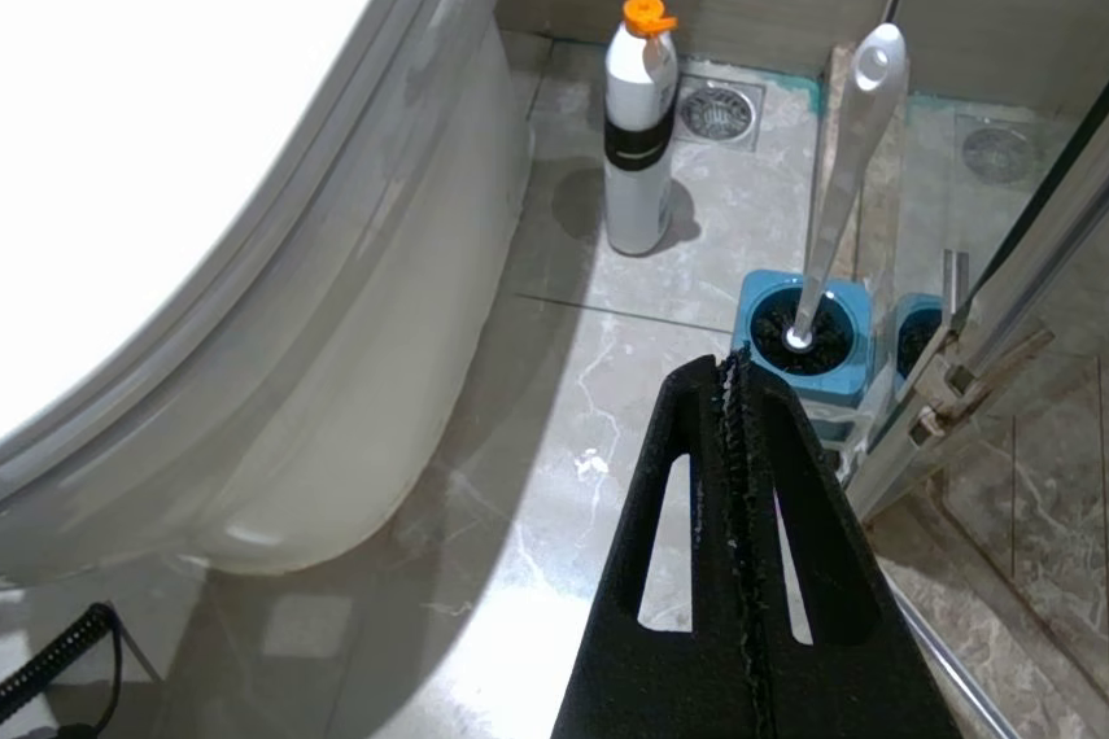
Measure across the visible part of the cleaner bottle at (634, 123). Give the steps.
True size ≈ 6.0 cm
Edge pixels: (605, 123), (672, 125)
Size in pixels = √((672 − 605)² + (125 − 123)²) = 67 px
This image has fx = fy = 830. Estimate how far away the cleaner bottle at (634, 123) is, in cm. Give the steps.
Depth = focal length × true size ÷ size in pixels = 830 × 6.0 ÷ 67 = 74.3 cm
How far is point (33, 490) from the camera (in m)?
0.317
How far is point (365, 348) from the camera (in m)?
0.611
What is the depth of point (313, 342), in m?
0.429
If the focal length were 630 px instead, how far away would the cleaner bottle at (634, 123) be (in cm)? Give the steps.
Depth = focal length × true size ÷ size in pixels = 630 × 6.0 ÷ 67 = 56.4 cm
